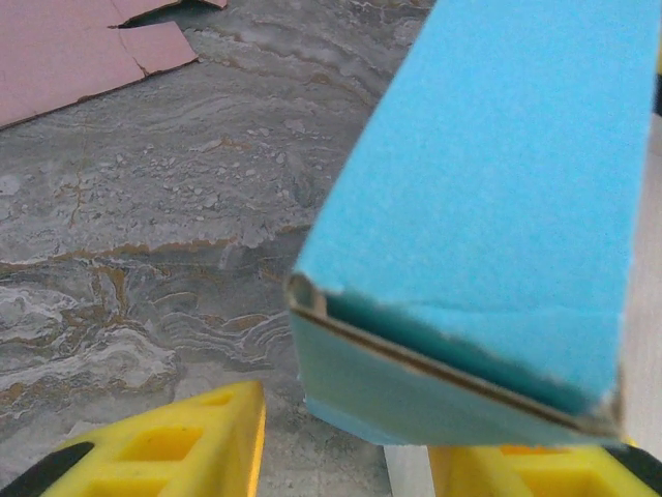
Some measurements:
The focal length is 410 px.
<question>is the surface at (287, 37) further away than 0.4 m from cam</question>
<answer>no</answer>
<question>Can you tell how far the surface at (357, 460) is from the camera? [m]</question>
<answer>0.146 m</answer>
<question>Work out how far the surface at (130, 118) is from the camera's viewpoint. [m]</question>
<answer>0.187 m</answer>
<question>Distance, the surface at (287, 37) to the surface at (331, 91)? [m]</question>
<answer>0.043 m</answer>
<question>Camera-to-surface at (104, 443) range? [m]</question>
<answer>0.064 m</answer>
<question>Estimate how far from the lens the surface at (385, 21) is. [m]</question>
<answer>0.238 m</answer>
